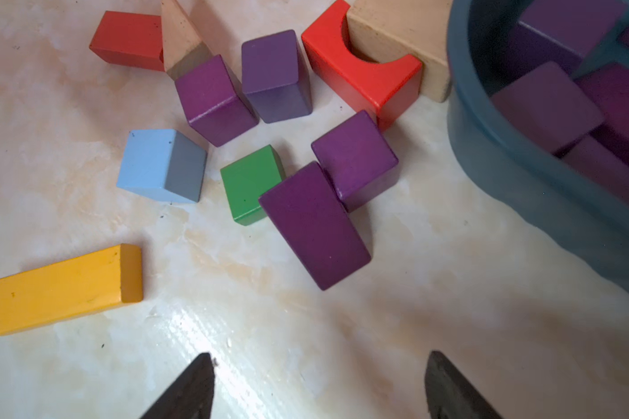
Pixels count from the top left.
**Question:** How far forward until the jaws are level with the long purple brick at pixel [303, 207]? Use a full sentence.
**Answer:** Ignoring sideways offset, the long purple brick at pixel [303, 207] is ahead of the fingertips along the tool axis by 2.0 inches.

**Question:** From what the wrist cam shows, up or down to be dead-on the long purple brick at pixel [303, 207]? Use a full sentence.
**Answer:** To be aimed dead at the long purple brick at pixel [303, 207], I should move in my camera view up.

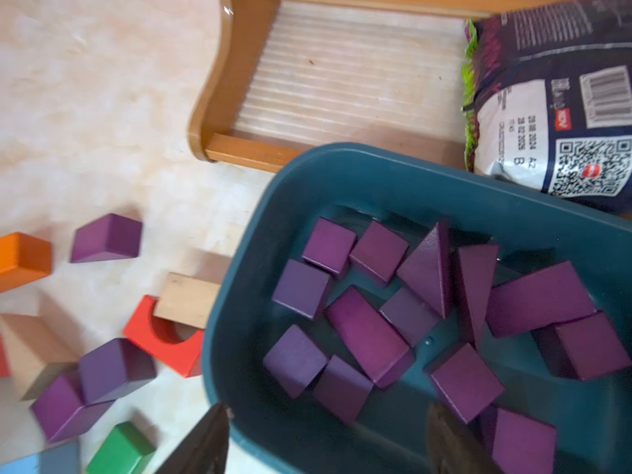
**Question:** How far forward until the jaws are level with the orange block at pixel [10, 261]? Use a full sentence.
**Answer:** Ignoring sideways offset, the orange block at pixel [10, 261] is ahead of the fingertips along the tool axis by 5.5 inches.

